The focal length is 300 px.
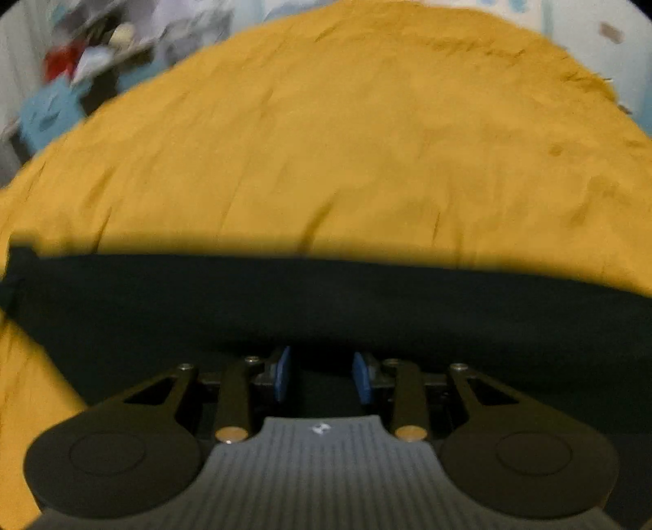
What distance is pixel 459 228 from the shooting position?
180 mm

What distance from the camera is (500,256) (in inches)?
6.33

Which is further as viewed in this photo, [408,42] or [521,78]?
[408,42]

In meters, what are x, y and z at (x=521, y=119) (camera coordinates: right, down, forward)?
(0.258, -0.194, 0.287)

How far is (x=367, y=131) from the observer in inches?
11.03

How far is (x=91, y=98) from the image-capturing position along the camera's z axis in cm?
131.8

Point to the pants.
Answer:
(326, 301)

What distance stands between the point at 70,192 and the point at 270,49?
65.9 cm

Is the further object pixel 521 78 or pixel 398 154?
pixel 521 78

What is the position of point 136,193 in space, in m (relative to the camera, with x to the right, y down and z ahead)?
(-0.185, -0.079, 0.261)

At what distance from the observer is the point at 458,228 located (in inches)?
7.10

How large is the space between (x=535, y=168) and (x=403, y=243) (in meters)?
0.164

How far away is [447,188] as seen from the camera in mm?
207

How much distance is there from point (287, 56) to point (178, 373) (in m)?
0.784

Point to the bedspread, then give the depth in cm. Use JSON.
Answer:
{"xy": [326, 142], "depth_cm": 27.0}

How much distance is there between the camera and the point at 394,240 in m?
0.179

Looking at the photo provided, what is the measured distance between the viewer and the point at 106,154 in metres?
0.352

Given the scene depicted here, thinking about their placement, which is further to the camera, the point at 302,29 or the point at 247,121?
the point at 302,29

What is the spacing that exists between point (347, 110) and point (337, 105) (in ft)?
0.092

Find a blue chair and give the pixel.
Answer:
[49,114]
